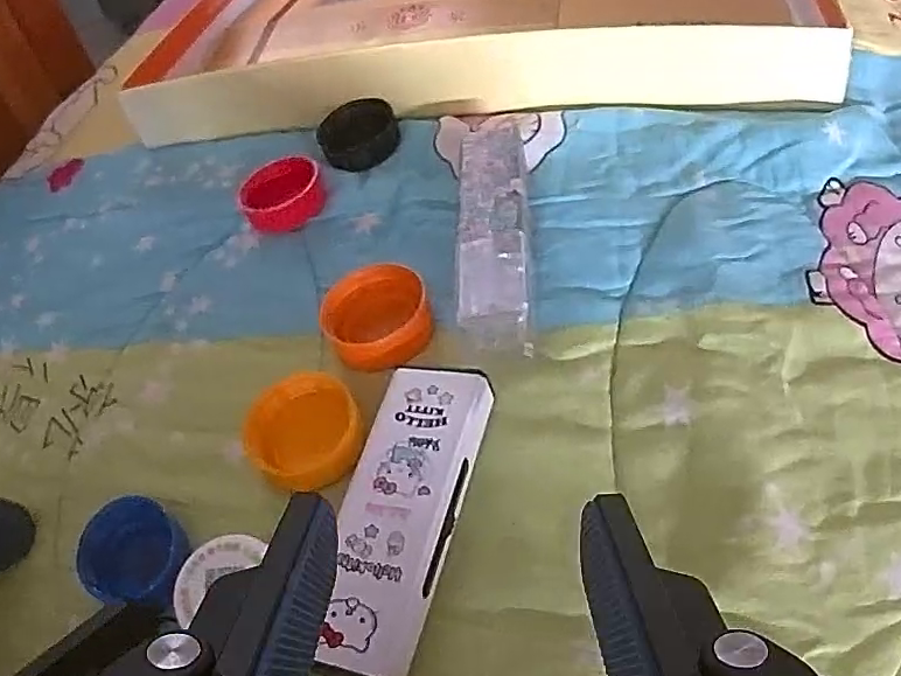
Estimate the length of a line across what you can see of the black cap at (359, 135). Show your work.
True size ≈ 2.9 cm
Edge pixels: (324, 153), (395, 118)
Size in pixels = √((395 − 324)² + (153 − 118)²) = 79 px
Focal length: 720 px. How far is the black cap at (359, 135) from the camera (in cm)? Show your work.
Distance = focal length × true size ÷ size in pixels = 720 × 2.9 ÷ 79 = 26.4 cm
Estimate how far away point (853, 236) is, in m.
0.189
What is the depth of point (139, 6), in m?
1.955
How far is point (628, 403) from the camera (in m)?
0.172
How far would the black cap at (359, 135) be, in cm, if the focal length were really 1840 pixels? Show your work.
Distance = focal length × true size ÷ size in pixels = 1840 × 2.9 ÷ 79 = 67.5 cm
